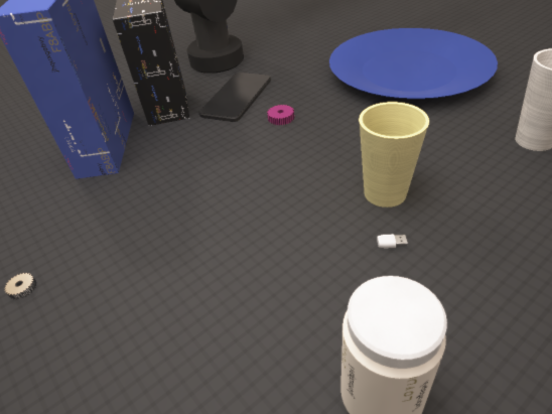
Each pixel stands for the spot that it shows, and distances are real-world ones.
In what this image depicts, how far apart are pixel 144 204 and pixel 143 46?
0.751ft

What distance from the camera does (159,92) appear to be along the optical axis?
2.101 feet

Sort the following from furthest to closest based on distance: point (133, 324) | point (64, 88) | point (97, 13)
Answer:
1. point (97, 13)
2. point (64, 88)
3. point (133, 324)

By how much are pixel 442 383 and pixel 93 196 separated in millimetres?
455

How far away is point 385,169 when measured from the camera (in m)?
0.448

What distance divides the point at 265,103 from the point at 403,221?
32.9cm

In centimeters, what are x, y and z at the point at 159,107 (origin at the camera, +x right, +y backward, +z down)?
(-17.9, -65.6, -15.3)

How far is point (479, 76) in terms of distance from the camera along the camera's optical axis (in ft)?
2.174

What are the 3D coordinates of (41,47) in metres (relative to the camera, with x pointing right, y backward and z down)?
(-0.255, -0.466, -0.173)

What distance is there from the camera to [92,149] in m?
0.557

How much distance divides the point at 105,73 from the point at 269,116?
0.237 metres

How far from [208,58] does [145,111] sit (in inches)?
7.27

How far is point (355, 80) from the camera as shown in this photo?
0.698m

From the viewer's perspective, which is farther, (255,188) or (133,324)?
(255,188)

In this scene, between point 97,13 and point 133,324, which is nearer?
point 133,324

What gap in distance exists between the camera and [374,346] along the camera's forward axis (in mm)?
243

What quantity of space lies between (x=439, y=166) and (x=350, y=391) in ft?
1.105

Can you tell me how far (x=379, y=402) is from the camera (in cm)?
27.5

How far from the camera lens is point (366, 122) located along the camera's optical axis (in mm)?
463

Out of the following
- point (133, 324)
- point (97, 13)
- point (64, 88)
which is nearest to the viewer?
point (133, 324)

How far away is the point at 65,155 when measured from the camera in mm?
558

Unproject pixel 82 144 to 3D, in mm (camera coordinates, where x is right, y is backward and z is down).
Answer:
(-250, -550, -80)
